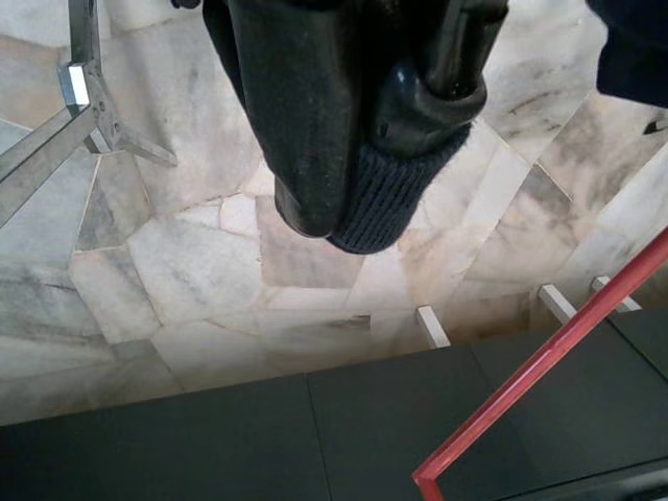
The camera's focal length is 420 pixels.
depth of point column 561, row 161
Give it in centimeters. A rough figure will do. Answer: 83
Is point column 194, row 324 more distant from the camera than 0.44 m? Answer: Yes
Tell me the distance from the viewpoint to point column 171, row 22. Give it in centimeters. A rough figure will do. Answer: 54
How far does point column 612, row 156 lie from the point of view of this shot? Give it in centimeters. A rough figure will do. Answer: 85
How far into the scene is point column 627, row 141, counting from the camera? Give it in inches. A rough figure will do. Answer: 33
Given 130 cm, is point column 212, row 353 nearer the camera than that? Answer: Yes
